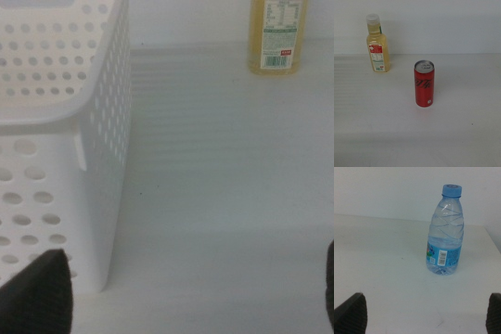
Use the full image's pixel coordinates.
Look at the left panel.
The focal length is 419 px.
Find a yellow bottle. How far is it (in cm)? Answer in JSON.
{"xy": [277, 42], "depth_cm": 48.7}
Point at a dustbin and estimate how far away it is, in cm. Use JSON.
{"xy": [32, 121], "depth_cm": 17.6}
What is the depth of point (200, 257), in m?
0.30
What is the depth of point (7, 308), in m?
0.08
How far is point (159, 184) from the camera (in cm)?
36.7
